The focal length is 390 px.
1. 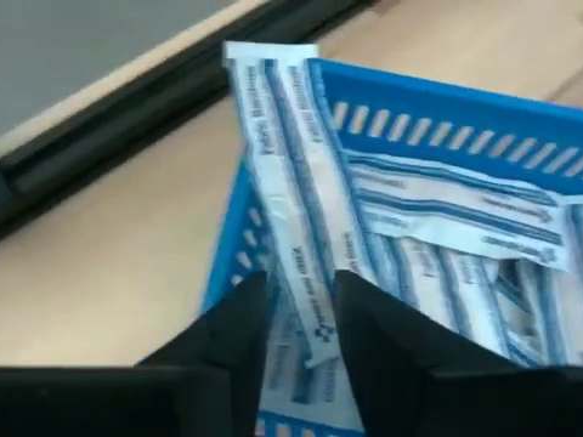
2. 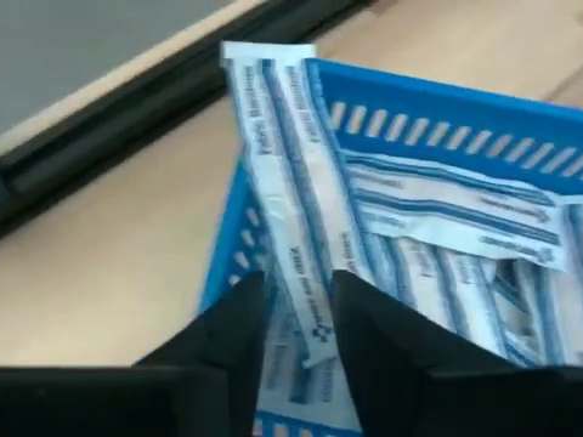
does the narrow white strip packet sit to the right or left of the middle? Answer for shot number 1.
Right.
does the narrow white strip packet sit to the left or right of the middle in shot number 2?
Right.
